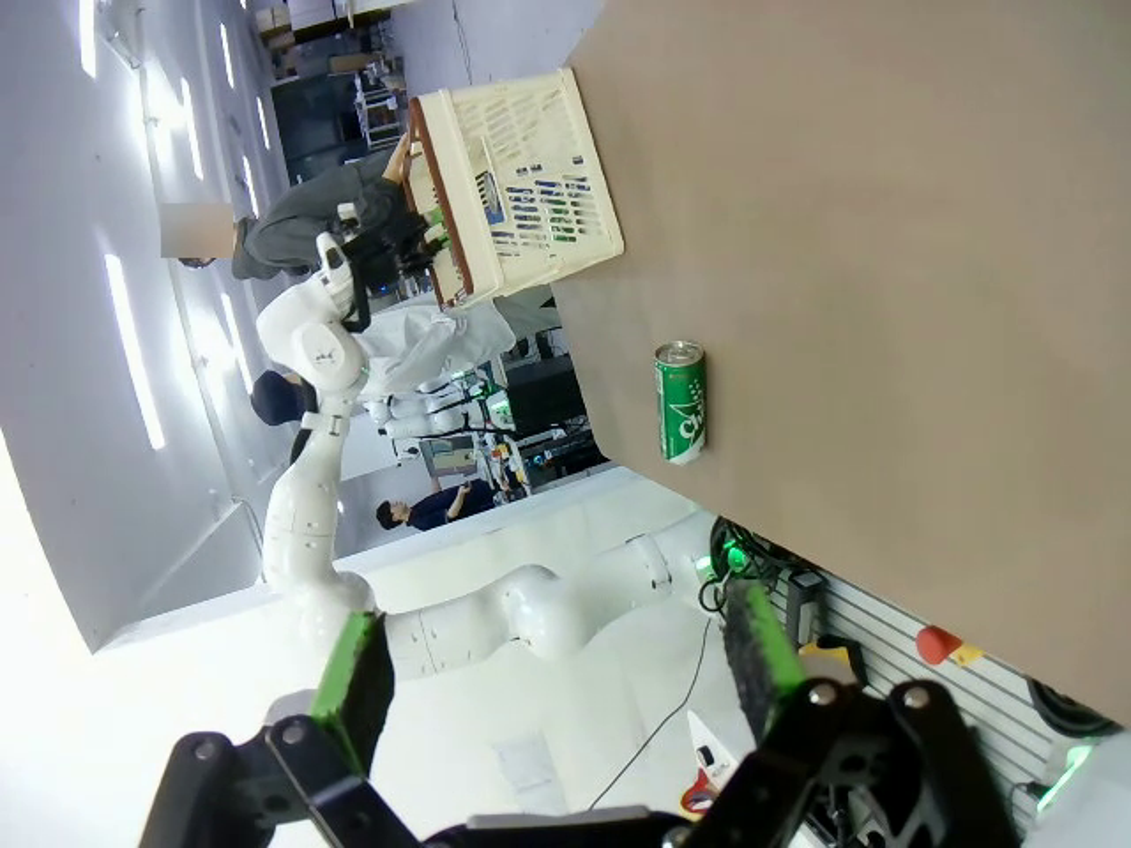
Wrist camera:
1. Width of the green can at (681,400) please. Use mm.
52
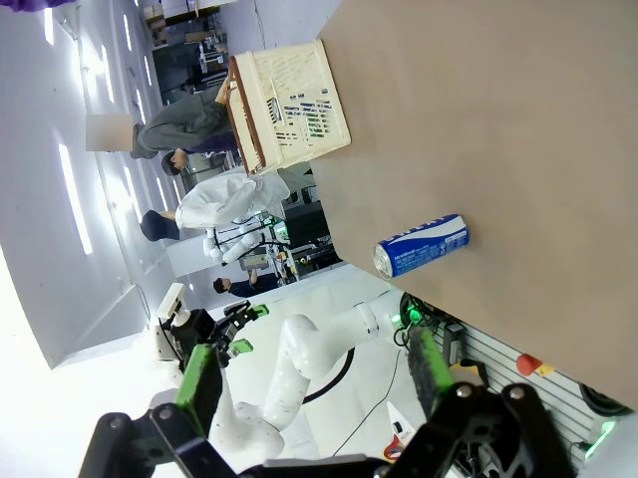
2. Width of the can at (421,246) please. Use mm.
52
